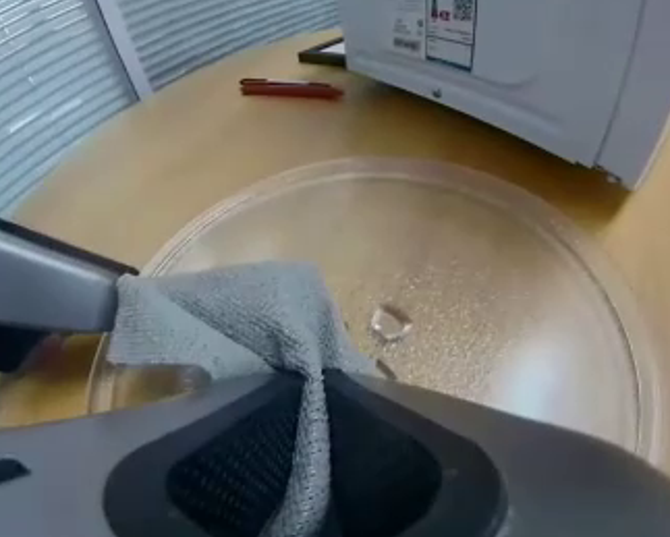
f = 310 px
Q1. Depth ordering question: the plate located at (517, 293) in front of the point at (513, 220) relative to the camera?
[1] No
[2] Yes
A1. 2

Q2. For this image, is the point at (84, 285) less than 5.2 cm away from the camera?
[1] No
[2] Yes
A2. 1

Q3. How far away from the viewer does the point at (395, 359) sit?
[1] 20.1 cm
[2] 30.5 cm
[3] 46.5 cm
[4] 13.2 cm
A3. 4

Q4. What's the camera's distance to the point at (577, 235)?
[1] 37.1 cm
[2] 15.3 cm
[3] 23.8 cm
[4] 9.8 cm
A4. 2

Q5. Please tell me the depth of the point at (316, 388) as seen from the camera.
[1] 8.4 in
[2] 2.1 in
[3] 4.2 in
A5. 3

